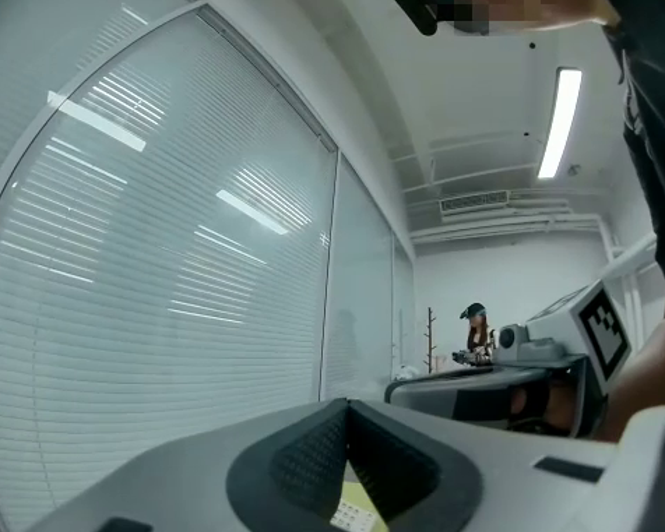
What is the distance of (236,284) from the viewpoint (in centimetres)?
63.1

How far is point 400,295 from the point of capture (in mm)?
2174

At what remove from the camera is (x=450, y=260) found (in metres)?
2.937

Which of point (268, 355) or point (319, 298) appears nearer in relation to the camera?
point (268, 355)

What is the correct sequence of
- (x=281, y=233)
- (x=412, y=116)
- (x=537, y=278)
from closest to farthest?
1. (x=281, y=233)
2. (x=412, y=116)
3. (x=537, y=278)

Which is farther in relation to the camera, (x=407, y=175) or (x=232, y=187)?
(x=407, y=175)

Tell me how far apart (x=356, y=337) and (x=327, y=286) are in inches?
16.47

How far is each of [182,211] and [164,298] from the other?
235 millimetres

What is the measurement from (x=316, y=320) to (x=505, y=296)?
285.8cm

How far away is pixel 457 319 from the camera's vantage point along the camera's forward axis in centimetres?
253.8

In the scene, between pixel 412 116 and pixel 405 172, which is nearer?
pixel 412 116

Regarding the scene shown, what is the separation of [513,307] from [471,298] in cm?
61.3

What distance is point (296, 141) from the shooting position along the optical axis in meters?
0.985

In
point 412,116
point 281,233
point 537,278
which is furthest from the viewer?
point 537,278

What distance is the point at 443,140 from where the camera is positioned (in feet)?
6.991

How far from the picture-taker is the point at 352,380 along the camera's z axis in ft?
3.612

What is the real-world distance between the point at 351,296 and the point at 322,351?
411 mm

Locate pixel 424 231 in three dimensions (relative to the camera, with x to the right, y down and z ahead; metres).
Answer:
(1.298, -0.524, 2.868)

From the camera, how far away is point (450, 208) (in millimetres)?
2485

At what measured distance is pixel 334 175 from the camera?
125.1 centimetres

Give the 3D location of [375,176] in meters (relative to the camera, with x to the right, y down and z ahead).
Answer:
(0.386, -0.838, 1.892)

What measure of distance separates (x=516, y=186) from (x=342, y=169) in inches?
106.35

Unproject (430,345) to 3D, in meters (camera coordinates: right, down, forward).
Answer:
(1.320, 1.045, 2.503)
